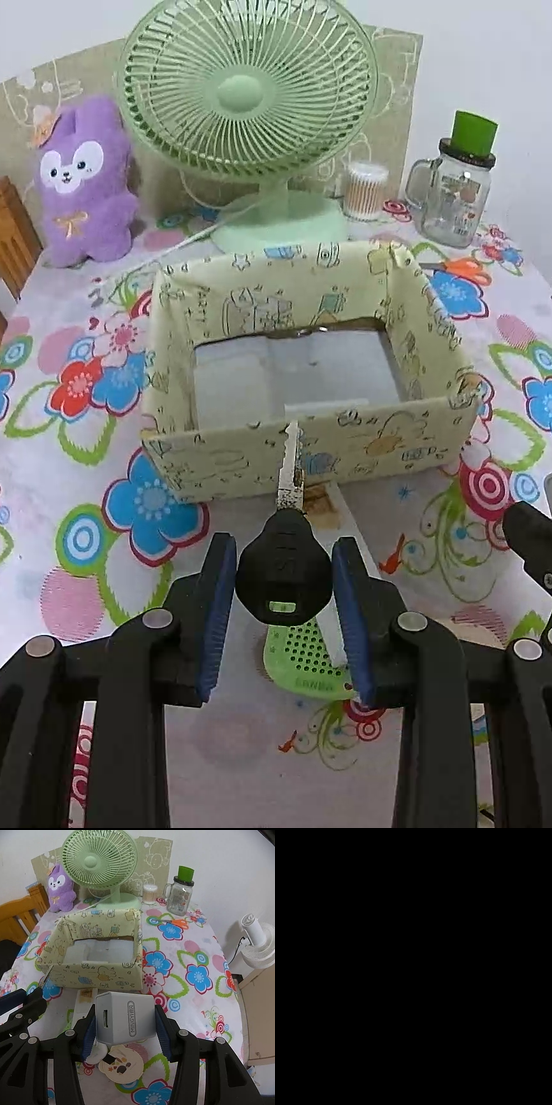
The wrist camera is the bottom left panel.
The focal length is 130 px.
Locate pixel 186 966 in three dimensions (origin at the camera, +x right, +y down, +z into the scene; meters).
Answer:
(0.126, -0.003, 0.319)

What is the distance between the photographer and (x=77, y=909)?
45.8 centimetres

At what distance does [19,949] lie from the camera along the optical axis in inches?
25.89

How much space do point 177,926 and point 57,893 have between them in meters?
0.470

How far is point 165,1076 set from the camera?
0.180m

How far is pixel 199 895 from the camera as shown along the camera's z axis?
495 mm

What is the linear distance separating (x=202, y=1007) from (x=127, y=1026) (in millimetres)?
237

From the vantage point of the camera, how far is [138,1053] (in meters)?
0.204

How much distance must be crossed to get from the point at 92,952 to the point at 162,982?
0.190m

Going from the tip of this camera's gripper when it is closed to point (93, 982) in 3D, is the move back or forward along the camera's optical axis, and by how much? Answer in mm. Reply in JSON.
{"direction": "forward", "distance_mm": 109}

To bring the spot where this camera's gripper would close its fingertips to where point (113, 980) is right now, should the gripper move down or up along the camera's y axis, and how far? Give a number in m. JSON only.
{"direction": "up", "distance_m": 0.021}

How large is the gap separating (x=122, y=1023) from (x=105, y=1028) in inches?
0.49

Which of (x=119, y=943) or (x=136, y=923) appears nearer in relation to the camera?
(x=136, y=923)

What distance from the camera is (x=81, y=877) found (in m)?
0.274

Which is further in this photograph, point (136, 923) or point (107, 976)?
point (136, 923)

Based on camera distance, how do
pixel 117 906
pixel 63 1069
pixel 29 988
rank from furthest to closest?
pixel 117 906, pixel 29 988, pixel 63 1069

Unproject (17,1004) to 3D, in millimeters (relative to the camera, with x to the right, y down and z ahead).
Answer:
(-141, 42, 100)

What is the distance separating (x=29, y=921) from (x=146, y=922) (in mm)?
669

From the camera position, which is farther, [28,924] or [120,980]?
[28,924]

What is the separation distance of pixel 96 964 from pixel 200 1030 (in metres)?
0.245

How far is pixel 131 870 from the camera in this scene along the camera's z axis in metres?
0.270

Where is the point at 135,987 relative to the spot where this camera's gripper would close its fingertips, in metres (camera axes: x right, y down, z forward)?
(0.006, -0.005, 0.123)

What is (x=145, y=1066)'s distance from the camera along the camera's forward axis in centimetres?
19.1

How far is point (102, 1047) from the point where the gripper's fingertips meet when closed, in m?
0.132

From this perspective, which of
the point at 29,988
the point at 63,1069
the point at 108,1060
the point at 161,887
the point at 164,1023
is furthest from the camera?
the point at 161,887

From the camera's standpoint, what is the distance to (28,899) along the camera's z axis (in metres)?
0.403

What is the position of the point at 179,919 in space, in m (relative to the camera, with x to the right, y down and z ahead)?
(0.156, -0.177, 0.437)
